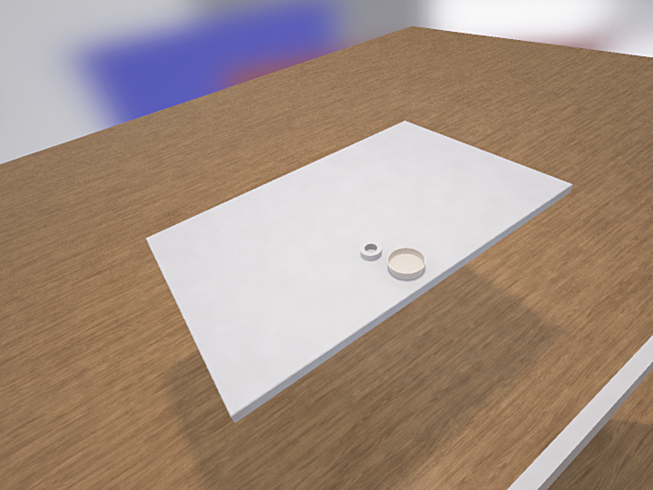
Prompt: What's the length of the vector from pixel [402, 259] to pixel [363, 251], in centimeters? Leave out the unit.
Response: 9.5

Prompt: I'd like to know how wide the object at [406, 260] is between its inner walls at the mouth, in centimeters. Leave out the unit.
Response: 8.3

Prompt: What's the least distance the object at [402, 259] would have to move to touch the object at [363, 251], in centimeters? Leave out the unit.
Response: 2.6

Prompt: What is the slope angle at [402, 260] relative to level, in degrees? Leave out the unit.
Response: 0

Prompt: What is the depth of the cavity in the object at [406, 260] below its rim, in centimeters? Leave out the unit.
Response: 1.8

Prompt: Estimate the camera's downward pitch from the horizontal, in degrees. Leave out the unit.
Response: 41

